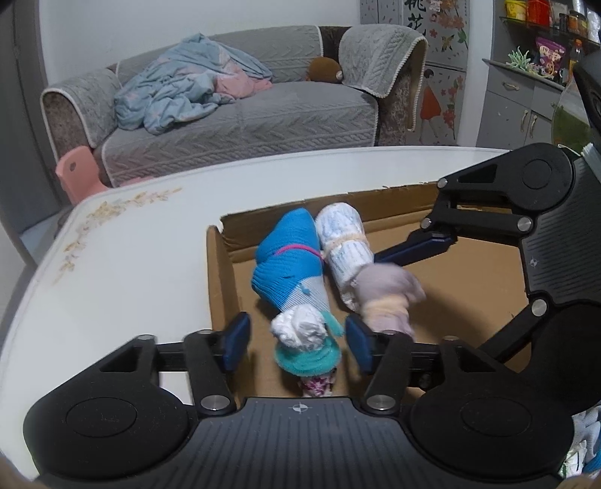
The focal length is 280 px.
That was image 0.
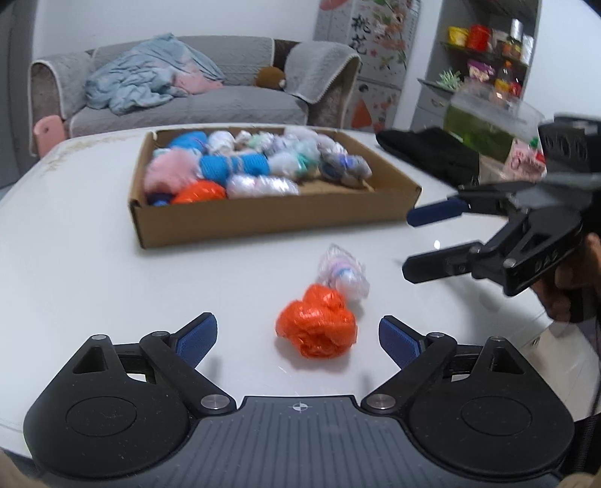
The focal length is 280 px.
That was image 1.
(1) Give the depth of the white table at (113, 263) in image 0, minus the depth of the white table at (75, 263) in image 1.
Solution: 6.6 centimetres
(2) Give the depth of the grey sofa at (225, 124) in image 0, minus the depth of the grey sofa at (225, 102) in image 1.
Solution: -18.5 centimetres
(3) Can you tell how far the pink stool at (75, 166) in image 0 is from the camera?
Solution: 72.9 centimetres
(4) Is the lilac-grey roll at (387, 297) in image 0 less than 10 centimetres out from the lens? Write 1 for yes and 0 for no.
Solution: 0
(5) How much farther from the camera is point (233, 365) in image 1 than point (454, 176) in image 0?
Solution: 2.5 centimetres
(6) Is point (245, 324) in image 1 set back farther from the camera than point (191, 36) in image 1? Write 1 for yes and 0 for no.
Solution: 0
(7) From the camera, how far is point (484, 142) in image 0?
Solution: 127.2 centimetres
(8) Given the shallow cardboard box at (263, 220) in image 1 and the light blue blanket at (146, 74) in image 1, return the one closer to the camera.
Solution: the shallow cardboard box
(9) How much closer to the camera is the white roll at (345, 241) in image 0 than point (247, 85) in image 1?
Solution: 130.2 centimetres
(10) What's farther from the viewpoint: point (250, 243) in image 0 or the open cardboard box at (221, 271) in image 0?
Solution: point (250, 243) in image 0
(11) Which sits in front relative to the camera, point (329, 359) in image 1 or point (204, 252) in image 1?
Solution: point (329, 359) in image 1
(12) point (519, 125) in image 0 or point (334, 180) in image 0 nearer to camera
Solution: point (334, 180) in image 0
